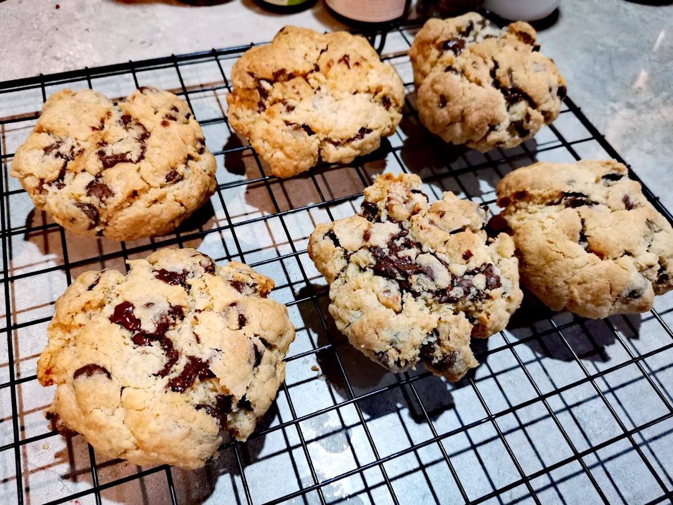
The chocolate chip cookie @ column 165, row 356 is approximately 92mm in width.
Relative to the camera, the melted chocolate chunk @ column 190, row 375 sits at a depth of 246mm.
